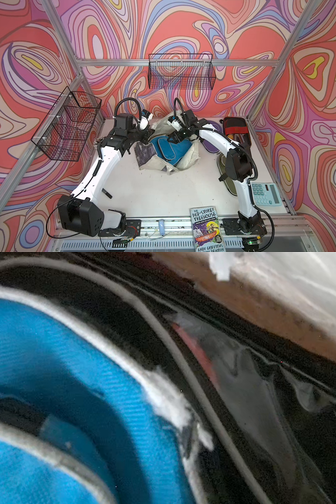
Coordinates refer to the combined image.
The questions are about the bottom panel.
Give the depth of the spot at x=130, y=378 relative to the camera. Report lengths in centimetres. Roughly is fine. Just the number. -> 10
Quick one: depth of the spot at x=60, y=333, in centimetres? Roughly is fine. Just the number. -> 11
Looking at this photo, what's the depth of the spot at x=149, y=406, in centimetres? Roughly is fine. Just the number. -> 10
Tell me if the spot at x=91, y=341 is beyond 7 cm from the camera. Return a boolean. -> true
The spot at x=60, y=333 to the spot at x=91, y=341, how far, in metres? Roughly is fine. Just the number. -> 0.01
